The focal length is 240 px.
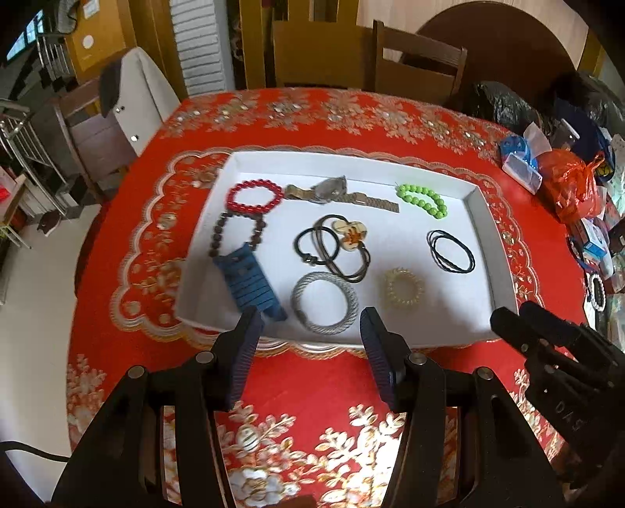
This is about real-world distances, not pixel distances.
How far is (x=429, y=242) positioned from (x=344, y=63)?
2.594 ft

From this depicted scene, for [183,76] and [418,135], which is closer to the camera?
[418,135]

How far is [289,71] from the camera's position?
2.301 ft

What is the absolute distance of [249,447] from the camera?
15.1cm

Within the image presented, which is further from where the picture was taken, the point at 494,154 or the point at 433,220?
the point at 494,154

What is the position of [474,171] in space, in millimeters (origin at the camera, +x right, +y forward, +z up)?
(293, 335, 149)

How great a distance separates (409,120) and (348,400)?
480mm

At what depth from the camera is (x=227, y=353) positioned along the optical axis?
0.081 meters

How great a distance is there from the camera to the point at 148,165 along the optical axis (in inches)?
12.15

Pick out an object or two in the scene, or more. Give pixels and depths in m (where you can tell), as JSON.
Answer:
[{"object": "white tray", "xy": [490, 250], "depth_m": 0.239}, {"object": "flower charm", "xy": [344, 244], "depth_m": 0.239}, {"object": "dark bead bracelet", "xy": [219, 238]}, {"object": "red bead bracelet", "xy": [255, 195]}, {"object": "watch", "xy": [332, 190], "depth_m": 0.259}, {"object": "green bead bracelet", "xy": [422, 200]}]

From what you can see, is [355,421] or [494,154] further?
[494,154]

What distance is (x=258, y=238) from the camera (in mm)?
242

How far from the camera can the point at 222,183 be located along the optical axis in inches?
9.79

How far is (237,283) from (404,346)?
0.415 feet

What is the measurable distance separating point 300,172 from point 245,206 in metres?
0.087

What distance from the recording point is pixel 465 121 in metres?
0.440

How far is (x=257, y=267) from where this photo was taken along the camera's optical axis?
17.8 centimetres

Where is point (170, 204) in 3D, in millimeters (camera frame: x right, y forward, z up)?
(-178, 268, 66)
